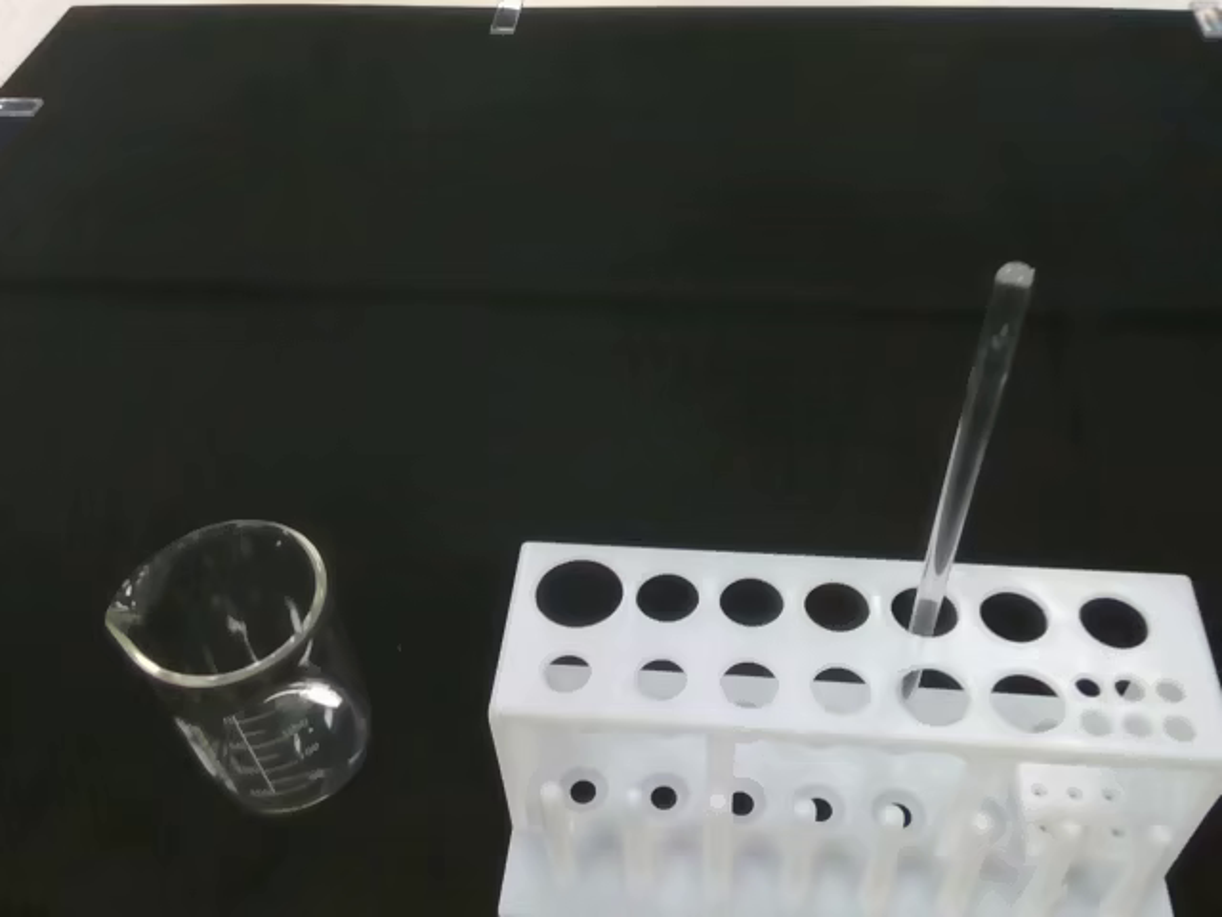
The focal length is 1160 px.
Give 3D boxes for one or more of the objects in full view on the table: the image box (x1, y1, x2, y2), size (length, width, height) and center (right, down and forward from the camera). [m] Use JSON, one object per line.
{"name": "clear glass beaker", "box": [105, 522, 369, 814], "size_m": [0.069, 0.066, 0.097], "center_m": [-0.129, 0.079, 0.430]}

